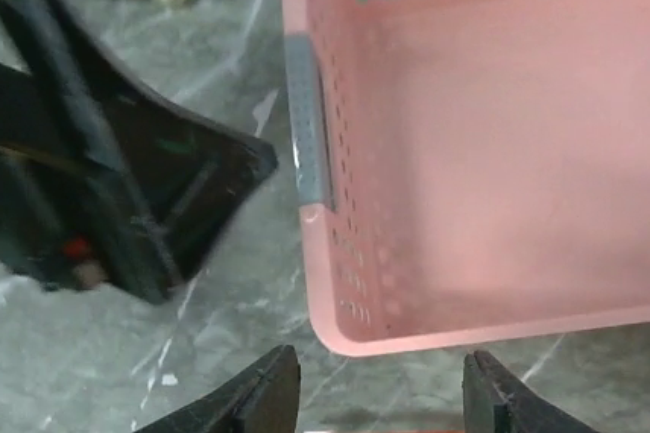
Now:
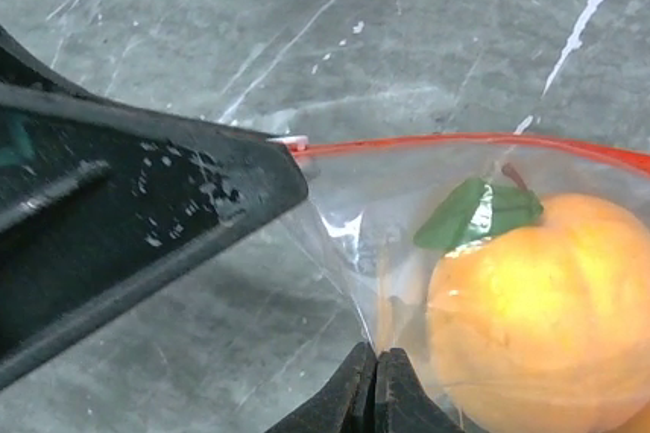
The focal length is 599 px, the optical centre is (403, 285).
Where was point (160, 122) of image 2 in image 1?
moved
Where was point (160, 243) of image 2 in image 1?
moved
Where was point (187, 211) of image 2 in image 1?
moved
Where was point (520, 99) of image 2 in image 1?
hidden
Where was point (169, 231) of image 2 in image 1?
moved
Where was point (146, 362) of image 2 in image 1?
out of view
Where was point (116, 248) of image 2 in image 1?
moved
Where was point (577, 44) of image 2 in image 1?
hidden
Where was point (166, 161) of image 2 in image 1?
moved
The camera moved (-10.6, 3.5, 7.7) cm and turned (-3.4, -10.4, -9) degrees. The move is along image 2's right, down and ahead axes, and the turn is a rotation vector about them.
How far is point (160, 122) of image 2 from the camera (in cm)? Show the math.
In image 1: it moved, so can't triangulate
Estimated depth: about 10.8 cm
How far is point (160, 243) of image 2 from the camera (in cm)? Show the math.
In image 1: it moved, so can't triangulate
Estimated depth: about 11.3 cm
